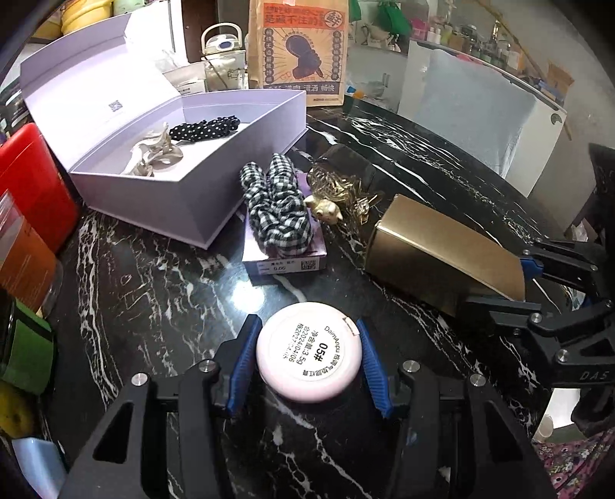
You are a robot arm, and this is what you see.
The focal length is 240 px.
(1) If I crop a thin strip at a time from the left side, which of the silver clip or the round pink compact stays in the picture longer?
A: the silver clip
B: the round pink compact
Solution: B
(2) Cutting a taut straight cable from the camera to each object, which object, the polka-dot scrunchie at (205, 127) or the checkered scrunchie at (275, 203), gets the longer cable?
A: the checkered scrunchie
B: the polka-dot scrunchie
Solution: B
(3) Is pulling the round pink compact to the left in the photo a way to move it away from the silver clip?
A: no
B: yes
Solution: A
